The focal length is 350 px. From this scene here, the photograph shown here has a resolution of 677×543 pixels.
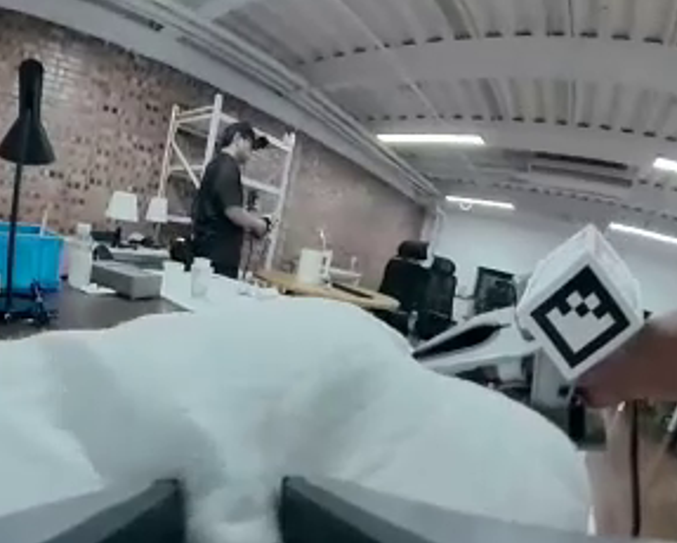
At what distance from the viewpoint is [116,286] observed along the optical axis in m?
0.865

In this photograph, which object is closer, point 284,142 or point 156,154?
point 156,154

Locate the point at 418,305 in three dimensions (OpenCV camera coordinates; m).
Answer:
(0.772, 0.319, 3.551)

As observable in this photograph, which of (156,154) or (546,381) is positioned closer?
(546,381)

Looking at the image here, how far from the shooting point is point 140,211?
2.719 metres

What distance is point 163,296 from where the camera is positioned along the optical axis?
3.155 feet

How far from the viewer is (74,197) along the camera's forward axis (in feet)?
7.213

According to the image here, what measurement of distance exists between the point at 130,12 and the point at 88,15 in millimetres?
380

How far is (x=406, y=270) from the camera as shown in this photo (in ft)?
11.515

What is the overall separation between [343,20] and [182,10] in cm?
136.8

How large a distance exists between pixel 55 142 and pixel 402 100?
386.1 centimetres

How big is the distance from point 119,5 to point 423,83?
121.41 inches

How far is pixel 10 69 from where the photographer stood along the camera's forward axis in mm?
1627

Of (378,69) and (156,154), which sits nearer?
(156,154)

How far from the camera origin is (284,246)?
437.9 cm

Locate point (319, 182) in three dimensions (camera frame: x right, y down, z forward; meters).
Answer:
(-0.221, -1.167, 4.763)

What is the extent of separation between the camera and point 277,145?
313.9 centimetres

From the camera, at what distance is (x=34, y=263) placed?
2.265 ft

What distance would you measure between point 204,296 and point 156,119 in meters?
2.425

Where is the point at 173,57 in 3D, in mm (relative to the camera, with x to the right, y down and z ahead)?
(-1310, -1925, 2684)

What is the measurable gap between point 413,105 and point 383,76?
4.014 feet

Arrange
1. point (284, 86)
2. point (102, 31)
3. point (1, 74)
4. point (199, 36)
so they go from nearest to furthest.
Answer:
point (1, 74) → point (102, 31) → point (199, 36) → point (284, 86)

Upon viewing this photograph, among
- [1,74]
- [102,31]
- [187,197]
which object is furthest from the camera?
[187,197]
